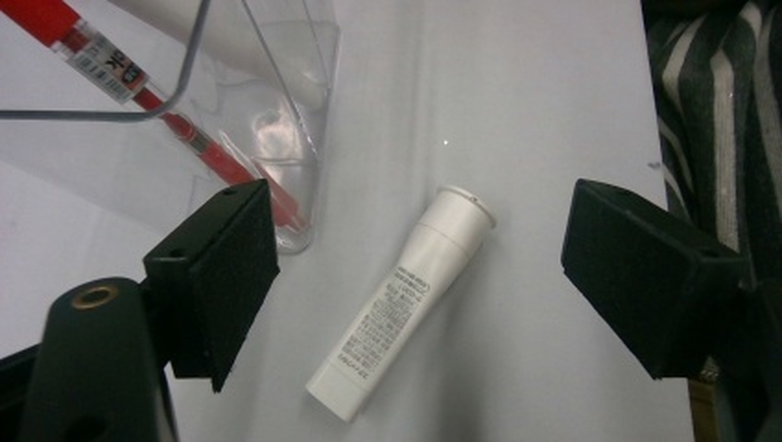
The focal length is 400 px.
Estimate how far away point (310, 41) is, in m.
0.202
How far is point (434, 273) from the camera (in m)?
0.141
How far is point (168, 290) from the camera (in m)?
0.068
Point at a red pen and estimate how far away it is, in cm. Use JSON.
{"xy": [74, 46], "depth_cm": 10.2}
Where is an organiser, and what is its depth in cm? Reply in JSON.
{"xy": [235, 58], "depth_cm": 9.7}
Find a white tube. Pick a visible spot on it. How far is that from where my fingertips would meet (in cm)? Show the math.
Where the fingertips would meet: at (426, 228), depth ≈ 11.2 cm
White tube: at (458, 221), depth ≈ 14.5 cm
Forward = object depth − fingertip depth = 14.5 − 11.2 = 3.3 cm
Right of the fingertips ≈ 1.4 cm
Down from the fingertips ≈ -0.2 cm
Distance = √(forward² + right² + down²) = √(3.3² + 1.4² + (-0.2)²) = 3.6 cm
